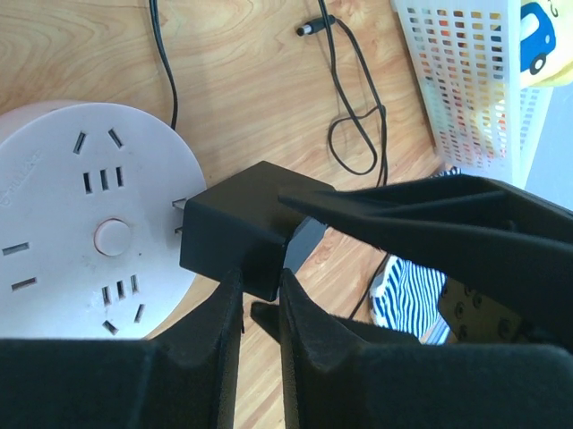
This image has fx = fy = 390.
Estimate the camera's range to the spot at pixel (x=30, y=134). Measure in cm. 11
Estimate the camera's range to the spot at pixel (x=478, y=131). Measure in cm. 43
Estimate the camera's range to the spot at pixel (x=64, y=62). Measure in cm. 14
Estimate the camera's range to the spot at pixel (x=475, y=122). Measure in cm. 42
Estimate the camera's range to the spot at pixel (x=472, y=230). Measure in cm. 11
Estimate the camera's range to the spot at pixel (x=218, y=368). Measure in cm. 6
